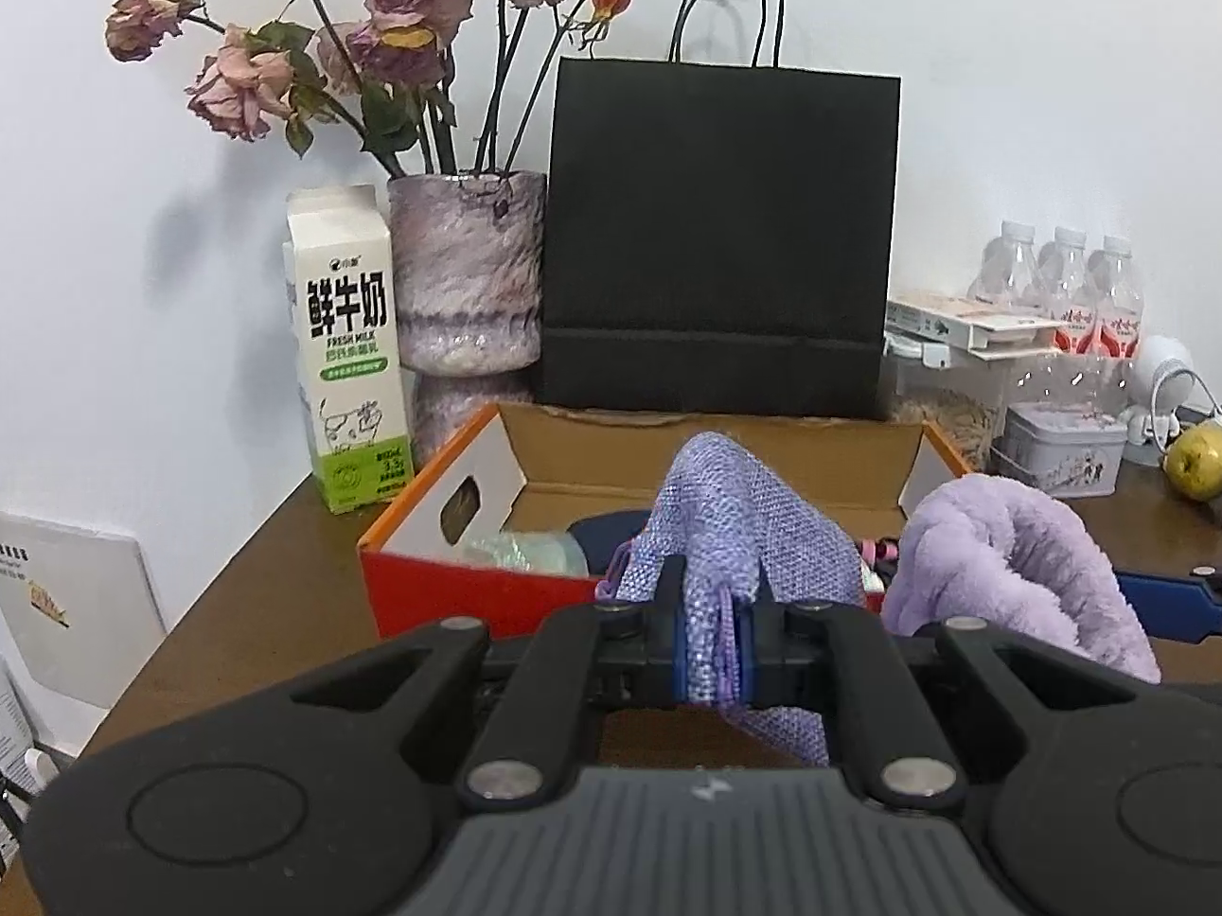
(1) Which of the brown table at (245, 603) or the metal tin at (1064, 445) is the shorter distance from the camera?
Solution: The brown table.
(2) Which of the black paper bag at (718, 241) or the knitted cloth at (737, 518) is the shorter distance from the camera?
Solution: The knitted cloth.
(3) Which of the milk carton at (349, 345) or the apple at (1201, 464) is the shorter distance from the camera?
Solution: The milk carton.
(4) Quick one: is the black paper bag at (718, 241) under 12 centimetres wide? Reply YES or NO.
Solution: NO.
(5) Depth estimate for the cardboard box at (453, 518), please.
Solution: 15.7 inches.
